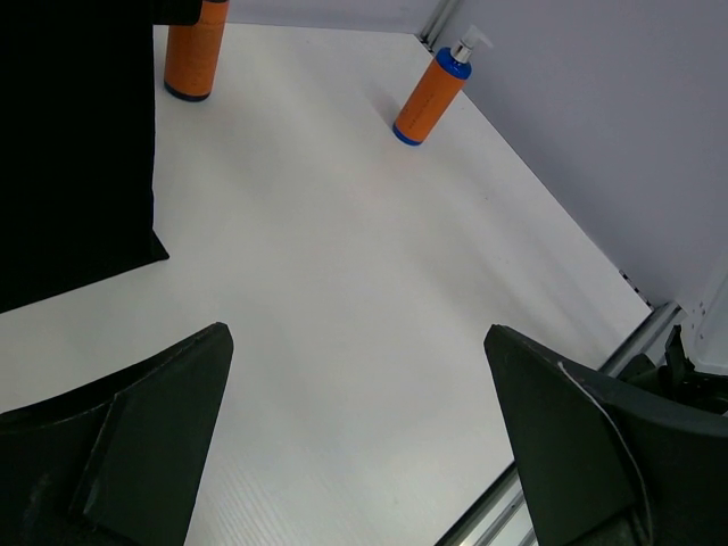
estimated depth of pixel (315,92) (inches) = 26
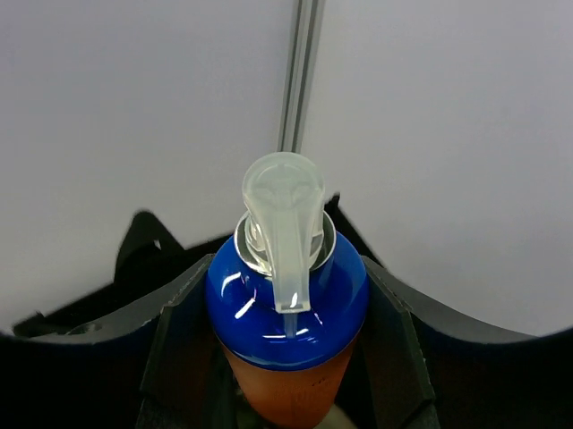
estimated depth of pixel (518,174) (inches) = 13
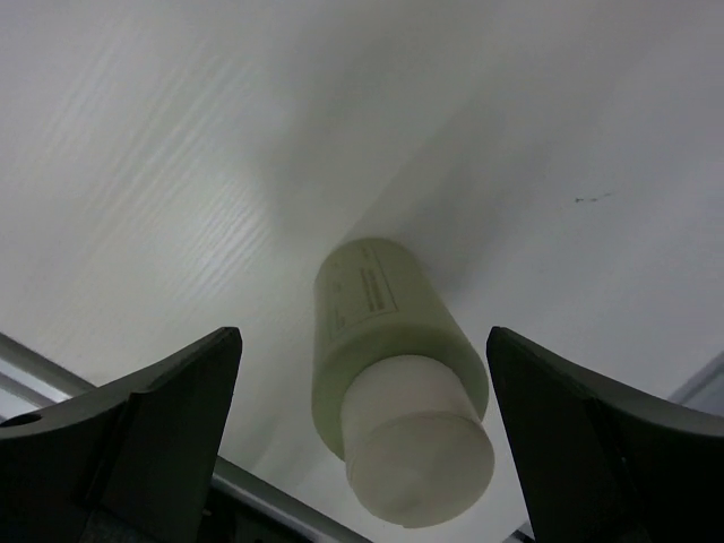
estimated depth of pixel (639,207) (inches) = 11
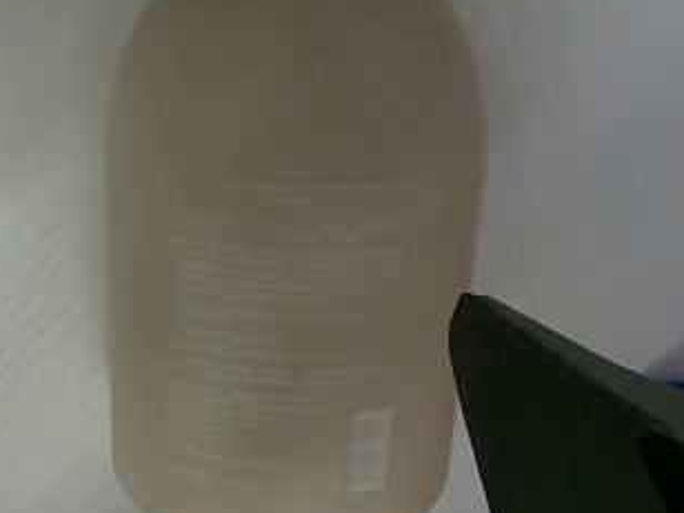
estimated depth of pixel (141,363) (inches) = 8
